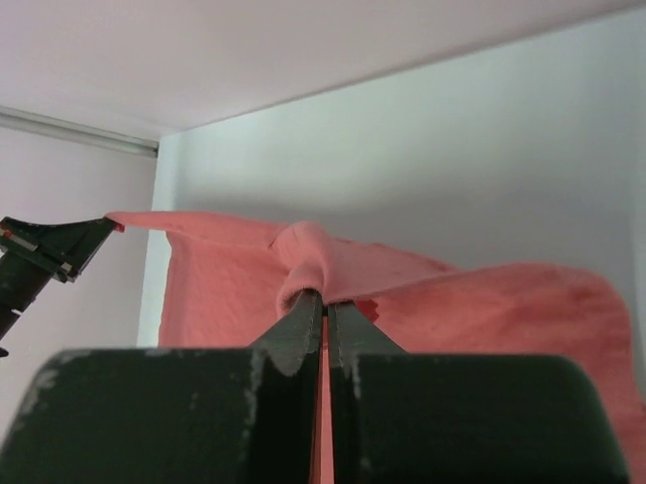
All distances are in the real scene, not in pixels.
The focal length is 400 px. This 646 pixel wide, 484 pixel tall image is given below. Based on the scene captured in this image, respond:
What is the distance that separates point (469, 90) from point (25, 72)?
1.686ft

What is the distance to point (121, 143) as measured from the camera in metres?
0.776

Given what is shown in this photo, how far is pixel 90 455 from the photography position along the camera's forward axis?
33 millimetres

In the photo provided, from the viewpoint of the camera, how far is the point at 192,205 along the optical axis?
0.616m

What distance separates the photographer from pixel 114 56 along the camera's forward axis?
1.287ft

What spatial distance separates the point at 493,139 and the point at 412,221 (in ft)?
0.274

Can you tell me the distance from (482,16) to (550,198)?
0.403 ft

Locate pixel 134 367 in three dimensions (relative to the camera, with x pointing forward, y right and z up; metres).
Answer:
(0.038, -0.019, -0.012)

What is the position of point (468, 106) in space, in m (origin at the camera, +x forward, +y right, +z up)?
(0.288, 0.104, 0.102)

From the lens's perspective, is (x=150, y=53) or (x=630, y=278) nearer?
(x=630, y=278)

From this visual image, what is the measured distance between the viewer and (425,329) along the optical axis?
0.292 metres

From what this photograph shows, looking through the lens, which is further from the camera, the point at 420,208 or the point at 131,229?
the point at 131,229

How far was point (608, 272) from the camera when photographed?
0.217 metres

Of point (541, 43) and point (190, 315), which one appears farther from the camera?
point (190, 315)

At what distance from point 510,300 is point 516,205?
6.3cm

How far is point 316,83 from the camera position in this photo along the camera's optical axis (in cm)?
38.6

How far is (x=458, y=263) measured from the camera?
282 mm
